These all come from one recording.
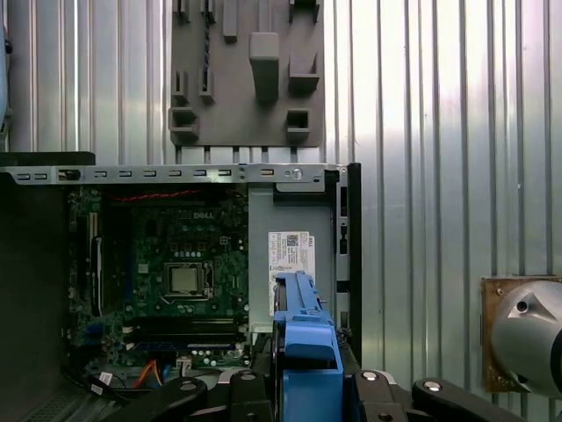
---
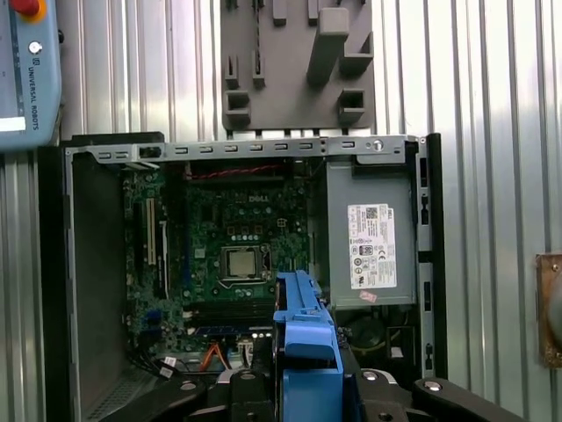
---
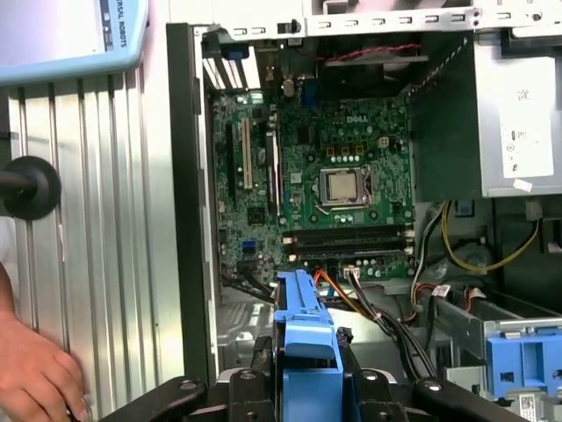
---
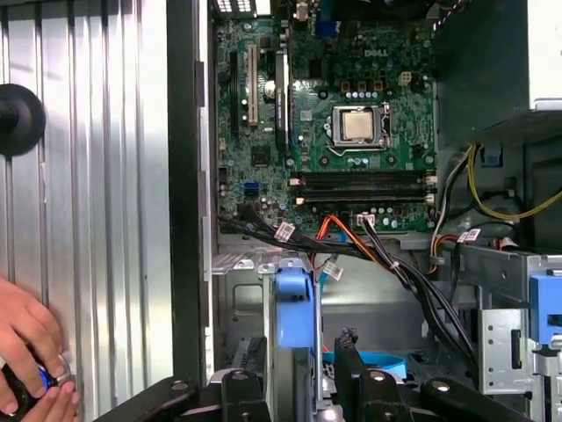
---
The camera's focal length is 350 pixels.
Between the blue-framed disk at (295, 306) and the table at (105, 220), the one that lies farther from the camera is the table.
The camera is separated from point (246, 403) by 0.092 m.
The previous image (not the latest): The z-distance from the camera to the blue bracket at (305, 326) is 0.127 m.
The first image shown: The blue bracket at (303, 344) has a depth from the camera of 0.114 m.
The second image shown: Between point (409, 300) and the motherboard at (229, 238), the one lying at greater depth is the motherboard at (229, 238).
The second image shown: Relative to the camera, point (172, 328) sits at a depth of 0.456 m.
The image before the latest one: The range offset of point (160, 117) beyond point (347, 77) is 0.130 m.
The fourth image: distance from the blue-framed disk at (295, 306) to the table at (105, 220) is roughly 0.284 m
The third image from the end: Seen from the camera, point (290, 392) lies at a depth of 0.117 m.
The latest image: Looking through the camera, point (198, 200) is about 0.237 m away.
